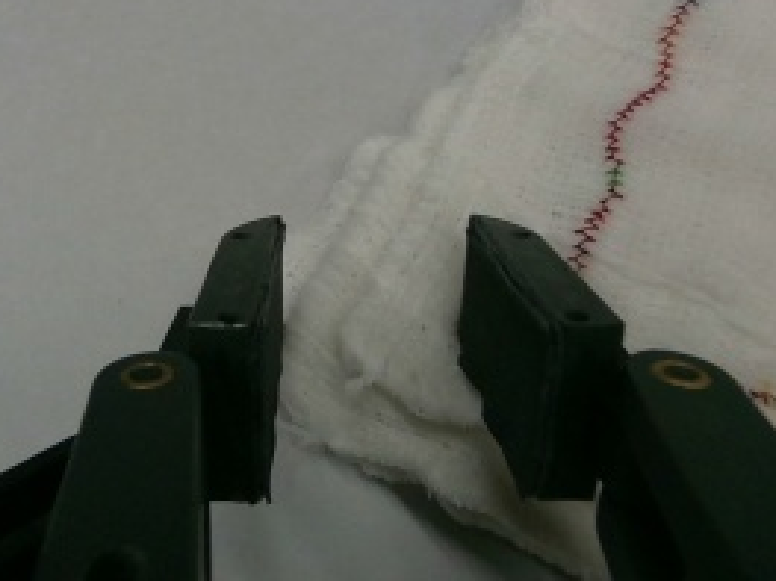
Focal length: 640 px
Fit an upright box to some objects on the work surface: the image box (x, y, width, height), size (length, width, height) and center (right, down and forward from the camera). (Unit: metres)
1. black plastic object: [457, 215, 169, 286], [0.041, 0.014, 0.039], [0.019, 0.009, 0.099] m

